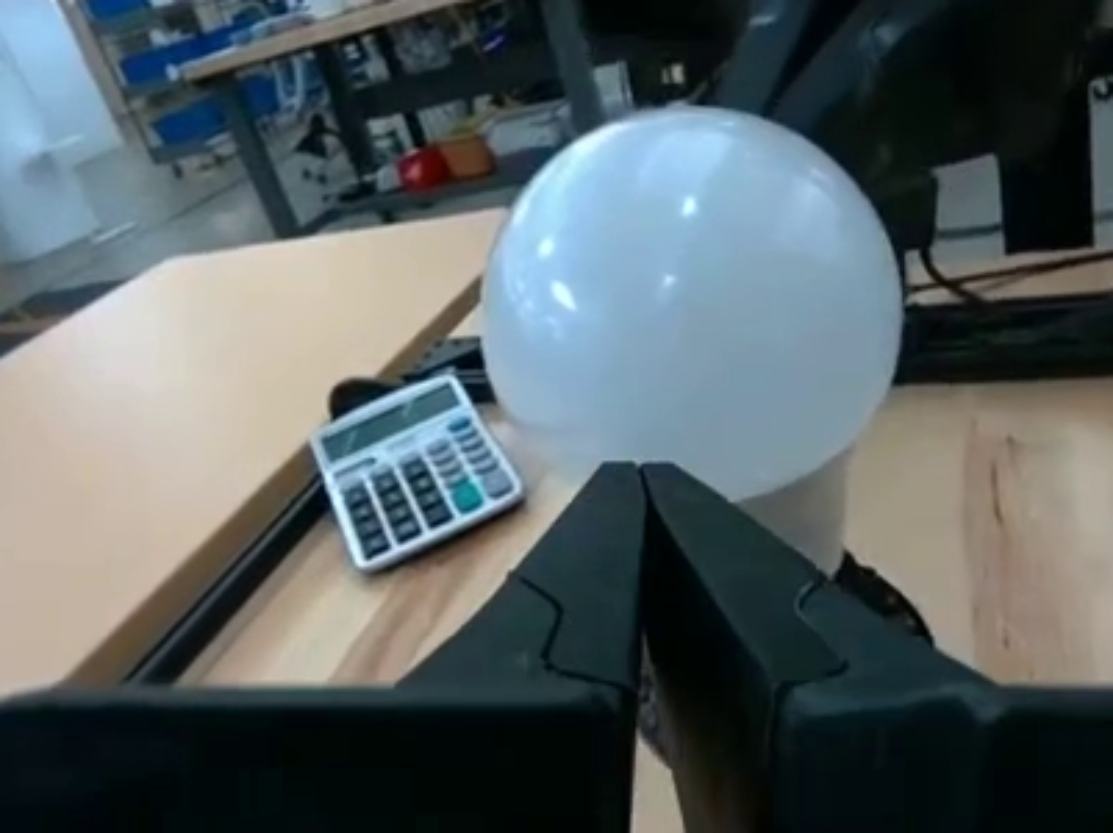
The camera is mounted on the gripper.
The width across the calculator seen at (x=417, y=470) works out to 12.1 cm.
The distance from the camera to the bulb seen at (x=695, y=281) is 12.2 cm.
The picture puts the calculator seen at (x=417, y=470) at a depth of 62.8 cm.
